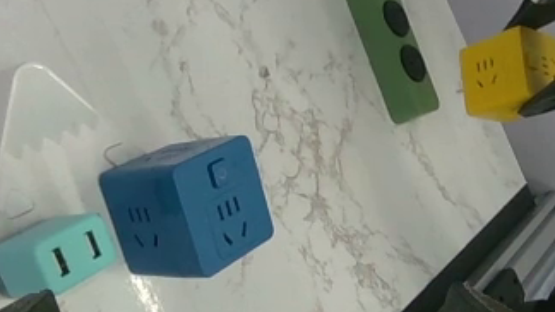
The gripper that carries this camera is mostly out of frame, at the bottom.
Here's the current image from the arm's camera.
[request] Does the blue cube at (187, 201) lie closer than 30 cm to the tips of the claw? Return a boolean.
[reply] True
